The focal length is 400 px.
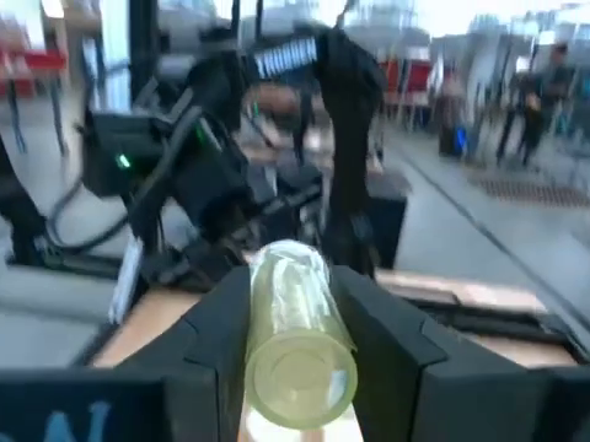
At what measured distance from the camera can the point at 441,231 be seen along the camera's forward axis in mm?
3518

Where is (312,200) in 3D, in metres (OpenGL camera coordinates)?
(0.017, 0.021, -0.409)

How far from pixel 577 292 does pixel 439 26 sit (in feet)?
12.666

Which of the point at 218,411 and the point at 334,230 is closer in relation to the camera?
the point at 218,411

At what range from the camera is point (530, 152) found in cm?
550.3

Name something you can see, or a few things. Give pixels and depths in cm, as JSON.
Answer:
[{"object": "pale yellowish-green cylindrical bottle", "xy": [291, 332], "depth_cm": 8.0}]

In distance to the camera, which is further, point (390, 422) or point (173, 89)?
point (173, 89)

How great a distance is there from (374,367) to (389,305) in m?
0.013

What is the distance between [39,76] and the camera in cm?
408.4

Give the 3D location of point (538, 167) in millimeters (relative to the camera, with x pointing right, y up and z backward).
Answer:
(3202, 705, -5538)

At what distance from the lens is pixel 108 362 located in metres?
0.530

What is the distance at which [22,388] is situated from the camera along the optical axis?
33mm

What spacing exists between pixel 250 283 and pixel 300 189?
0.967ft

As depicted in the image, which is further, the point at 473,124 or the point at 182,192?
the point at 473,124

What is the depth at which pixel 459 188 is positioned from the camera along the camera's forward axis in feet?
16.340

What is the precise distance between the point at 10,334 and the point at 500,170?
18.791 ft

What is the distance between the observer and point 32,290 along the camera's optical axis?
2.116m

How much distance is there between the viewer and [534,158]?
5505 mm
